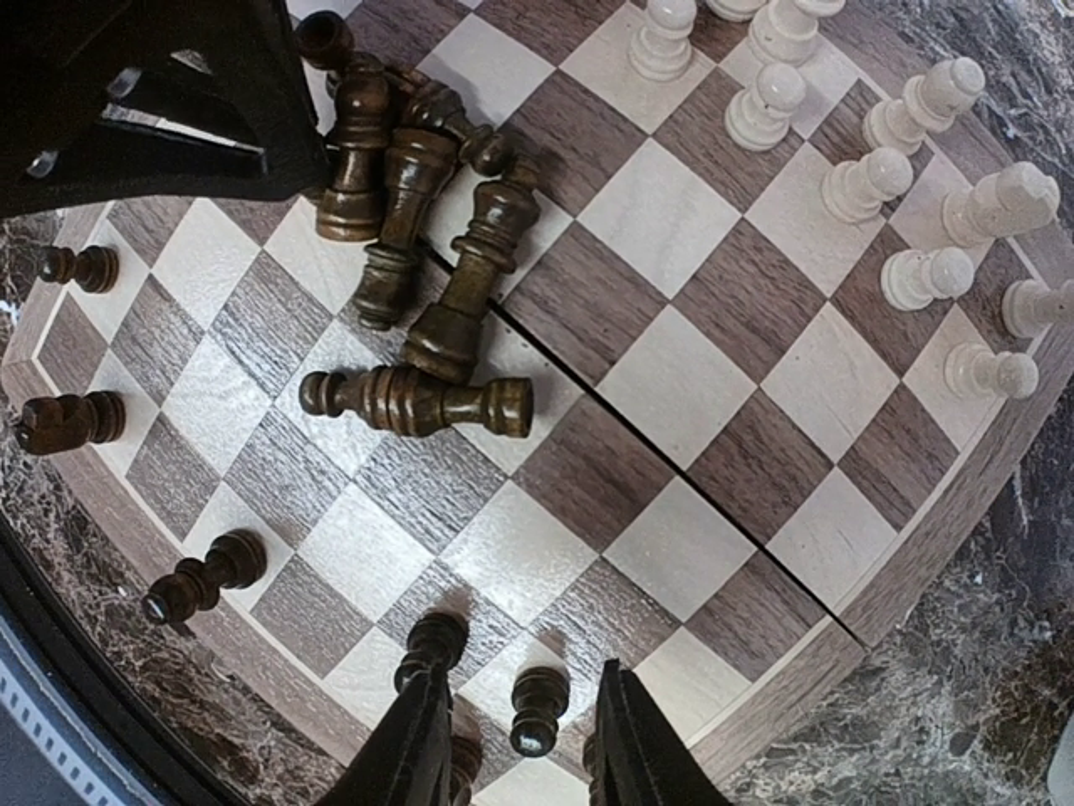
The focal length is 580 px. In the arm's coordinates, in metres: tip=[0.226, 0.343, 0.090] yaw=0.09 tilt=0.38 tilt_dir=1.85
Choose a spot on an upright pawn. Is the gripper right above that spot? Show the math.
Upright pawn: pixel (537, 709)
Going straight down, the gripper lands at: (538, 589)
Gap right in the picture ≈ 0.001 m
Gap up in the picture ≈ -0.027 m
Picture right, in the arm's axes = (cos(yaw), sin(yaw)) = (cos(0.09), sin(0.09)) = (0.996, 0.090)
Picture up, in the arm's axes = (-sin(yaw), cos(yaw)) = (-0.090, 0.996)
Move = gap right × picture right + gap up × picture up = 0.001 × (0.996, 0.090) + (-0.027) × (-0.090, 0.996) = (0.003, -0.027) m
New position = tip + move = (0.226, 0.343) + (0.003, -0.027) = (0.229, 0.316) m
Distance to move = √(0.003² + (-0.027)²) = 0.027 m
Lined up (within 0.02 m)? 0.027 ≥ 0.02, so no
